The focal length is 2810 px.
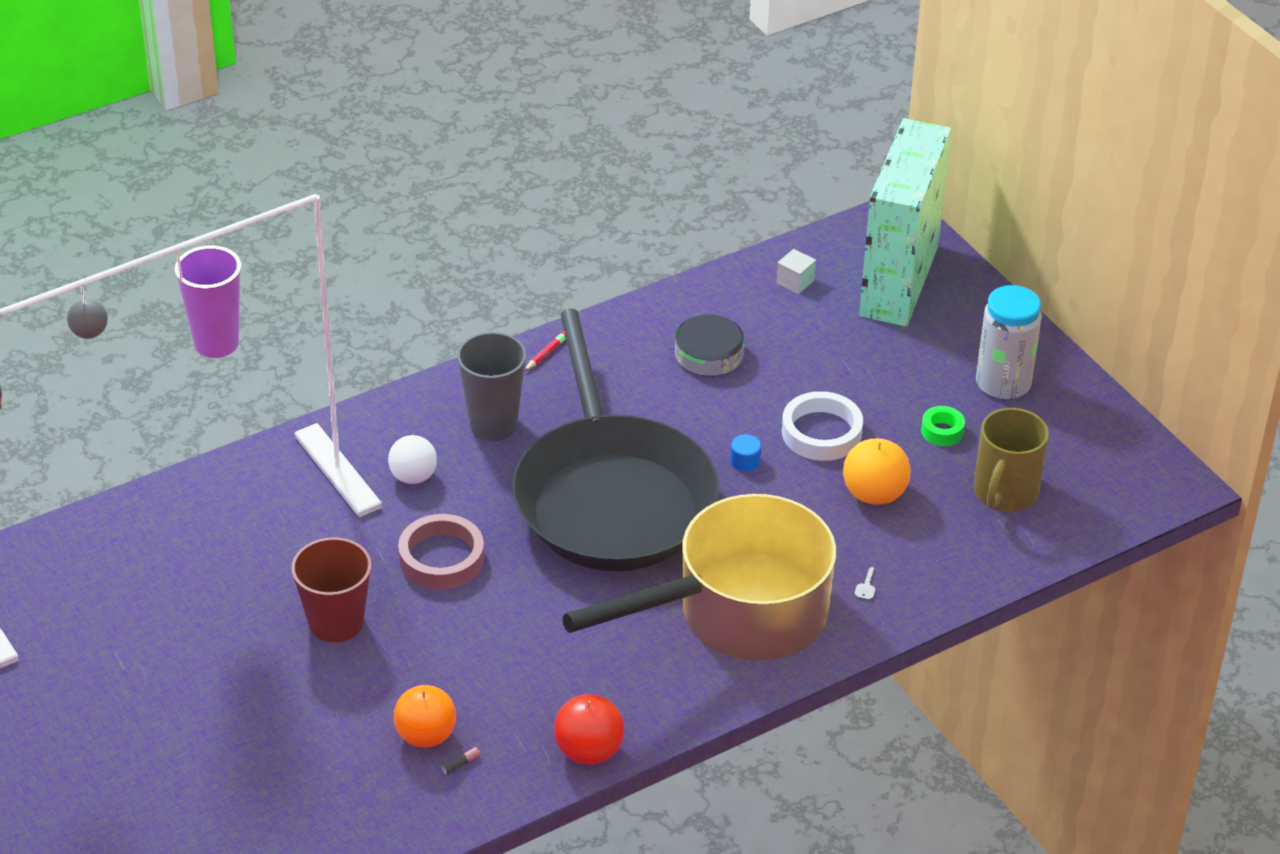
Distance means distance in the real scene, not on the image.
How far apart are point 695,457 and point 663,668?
30.7 cm

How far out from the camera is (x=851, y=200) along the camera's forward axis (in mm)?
5169

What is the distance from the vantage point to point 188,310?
9.990ft

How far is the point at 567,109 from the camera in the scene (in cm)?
535.8

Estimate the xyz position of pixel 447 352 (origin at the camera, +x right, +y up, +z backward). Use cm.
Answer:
(-33.2, 12.8, -484.3)

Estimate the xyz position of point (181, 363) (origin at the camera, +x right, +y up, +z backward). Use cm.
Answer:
(-78.5, 10.9, -481.1)

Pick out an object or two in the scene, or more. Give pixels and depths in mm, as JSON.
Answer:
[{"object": "cup", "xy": [333, 587], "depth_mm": 3162}]

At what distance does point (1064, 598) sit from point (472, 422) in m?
0.900

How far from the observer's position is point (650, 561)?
10.528 ft

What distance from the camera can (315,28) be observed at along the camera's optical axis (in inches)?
218.05

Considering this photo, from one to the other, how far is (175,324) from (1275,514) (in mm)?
1895

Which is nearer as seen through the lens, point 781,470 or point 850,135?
point 781,470

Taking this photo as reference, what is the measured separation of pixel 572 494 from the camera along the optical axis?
3308 millimetres

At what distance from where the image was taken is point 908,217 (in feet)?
11.245

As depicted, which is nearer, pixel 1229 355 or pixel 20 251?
pixel 1229 355

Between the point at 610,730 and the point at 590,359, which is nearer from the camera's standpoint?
the point at 610,730

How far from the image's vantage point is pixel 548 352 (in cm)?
348.7

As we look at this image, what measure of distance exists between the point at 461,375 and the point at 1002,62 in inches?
30.35
